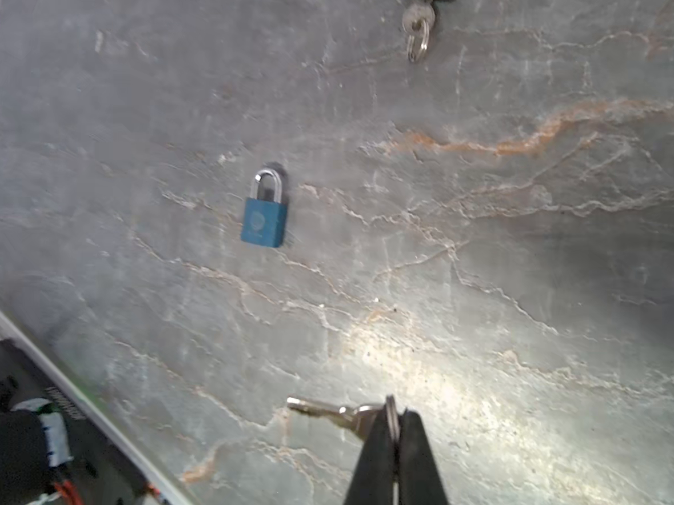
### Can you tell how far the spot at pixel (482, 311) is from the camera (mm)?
177mm

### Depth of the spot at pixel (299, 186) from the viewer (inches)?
9.0in

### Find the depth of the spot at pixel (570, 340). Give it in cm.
15.8cm

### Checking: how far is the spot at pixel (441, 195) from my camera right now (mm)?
184mm

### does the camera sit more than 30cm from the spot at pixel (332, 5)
no

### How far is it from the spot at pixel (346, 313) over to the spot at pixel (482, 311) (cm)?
7.3cm

